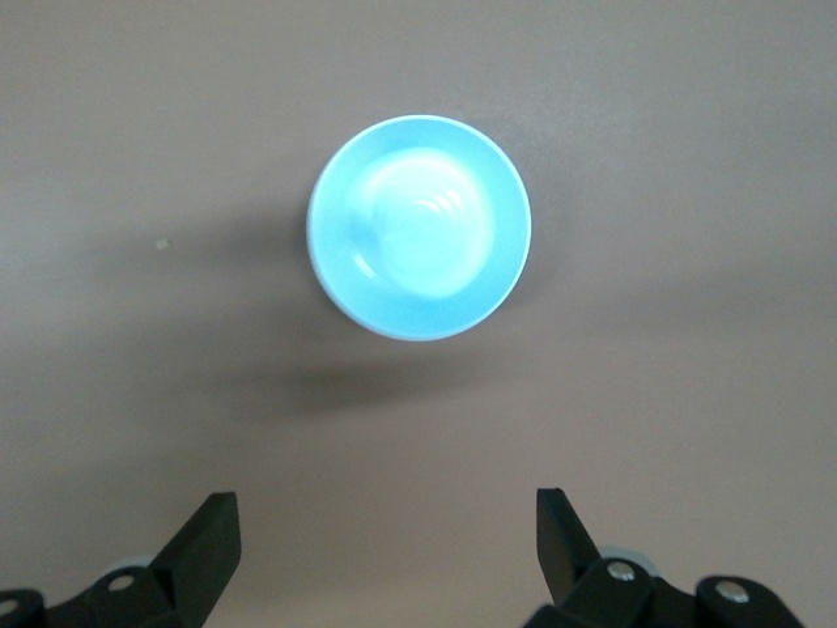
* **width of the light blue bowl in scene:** 127 millimeters.
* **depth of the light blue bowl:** 315 millimeters.
